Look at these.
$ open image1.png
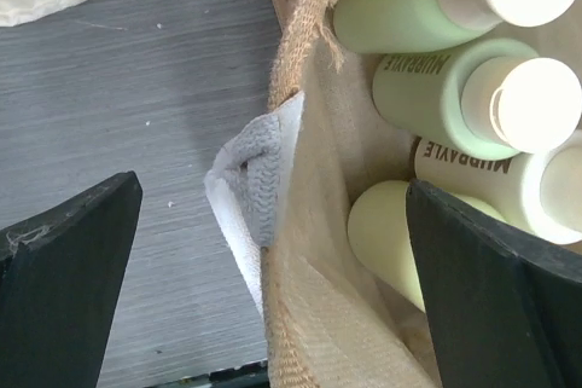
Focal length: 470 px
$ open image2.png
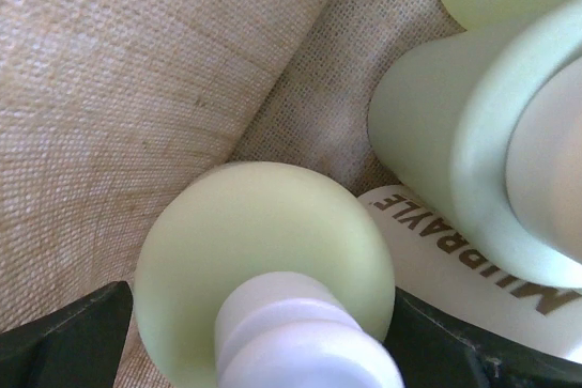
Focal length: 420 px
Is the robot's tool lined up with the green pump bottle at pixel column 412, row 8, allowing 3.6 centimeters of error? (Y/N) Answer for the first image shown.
N
